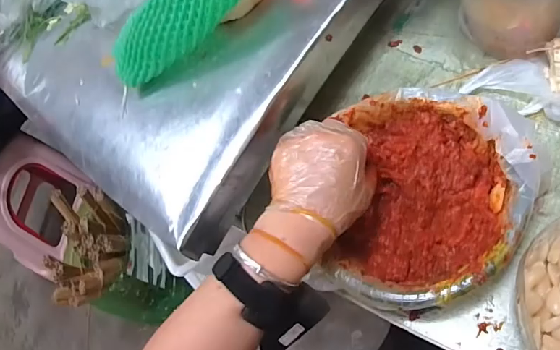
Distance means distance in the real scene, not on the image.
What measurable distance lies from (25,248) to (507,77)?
4.420ft

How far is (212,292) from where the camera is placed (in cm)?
33.2

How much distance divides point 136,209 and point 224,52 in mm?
195

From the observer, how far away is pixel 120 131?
0.50 m

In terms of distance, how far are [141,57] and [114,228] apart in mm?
633

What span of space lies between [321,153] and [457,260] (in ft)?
0.54

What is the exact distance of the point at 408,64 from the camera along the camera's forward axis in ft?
1.74

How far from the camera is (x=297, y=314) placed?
36.3 centimetres

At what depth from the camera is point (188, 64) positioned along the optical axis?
1.656 feet

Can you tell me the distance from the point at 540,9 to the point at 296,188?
0.32 metres

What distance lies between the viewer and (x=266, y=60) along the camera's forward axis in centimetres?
46.2

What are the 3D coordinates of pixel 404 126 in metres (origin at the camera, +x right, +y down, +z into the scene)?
(0.127, -0.050, 0.442)

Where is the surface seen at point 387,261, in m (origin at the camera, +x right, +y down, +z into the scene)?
(0.100, 0.083, 0.409)

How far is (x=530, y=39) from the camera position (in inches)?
16.82

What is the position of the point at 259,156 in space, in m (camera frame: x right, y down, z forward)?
(-0.021, -0.018, 0.464)

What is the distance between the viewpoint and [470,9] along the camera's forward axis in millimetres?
456

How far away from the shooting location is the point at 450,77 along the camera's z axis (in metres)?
0.50
